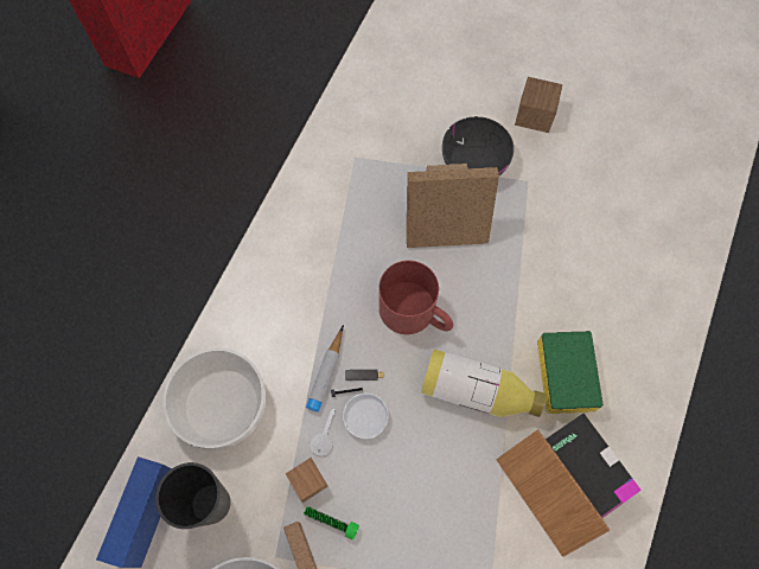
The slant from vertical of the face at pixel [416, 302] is 90°.
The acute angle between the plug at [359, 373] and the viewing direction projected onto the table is 88°.
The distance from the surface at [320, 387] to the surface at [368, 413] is 6.7 centimetres.
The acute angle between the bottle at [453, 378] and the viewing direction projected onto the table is 73°.
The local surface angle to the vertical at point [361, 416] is 90°.
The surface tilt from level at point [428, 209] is 73°.
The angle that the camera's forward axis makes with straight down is 22°.
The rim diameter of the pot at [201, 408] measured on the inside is 11.3 centimetres.
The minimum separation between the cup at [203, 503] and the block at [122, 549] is 2.1 centimetres.
